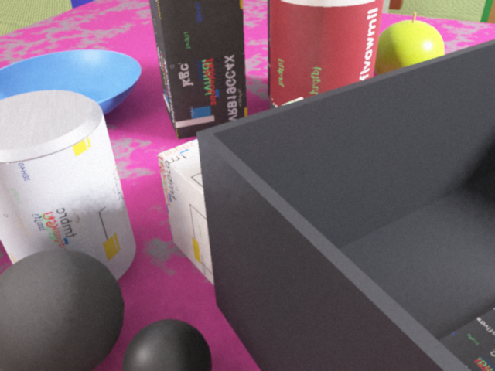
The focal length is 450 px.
camera to the can near [61, 180] distance pls
Roughly is fine. Use a full sentence.
The can near [61, 180] has a depth from the camera of 22 cm.
camera to the ball near [58, 312] distance pls
Roughly is fine. Use a full sentence.
The ball near [58, 312] has a depth from the camera of 20 cm.
camera to pixel [69, 95] distance pls
Roughly is fine. Use a full sentence.
Pixel [69, 95] has a depth from the camera of 26 cm.
camera to pixel [243, 140] distance pls
Roughly is fine. Use a full sentence.
Pixel [243, 140] has a depth from the camera of 21 cm.
camera to pixel [101, 174] distance pls
Roughly is fine. Use a full sentence.
Pixel [101, 174] has a depth from the camera of 25 cm.
camera to pixel [486, 148] distance pls
Roughly is fine. Use a full sentence.
Pixel [486, 148] has a depth from the camera of 34 cm.
Which is at less depth: pixel [156, 94] or pixel [15, 250]? Use a full sentence.
Between pixel [156, 94] and pixel [15, 250], the one closer to the camera is pixel [15, 250].
